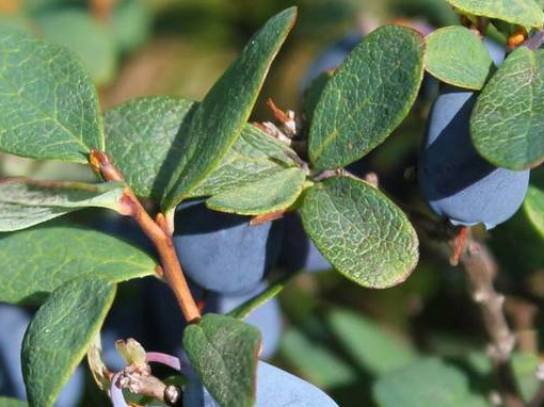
Between the spot at column 376, row 256 and the berry stem at pixel column 153, row 234, the distance is 1.4 centimetres.
The distance separating the spot at column 85, row 129 and the spot at column 385, row 249 is roughly 2.1 centimetres.
The depth of the berry stem at pixel column 153, row 234 is 12.0 centimetres.
From where the picture was taken, the spot at column 53, row 90 is about 12.2 centimetres away.
The spot at column 385, row 249 is at a depth of 11.7 centimetres.
Measured from the camera, the spot at column 376, row 256 is 11.7 centimetres away.
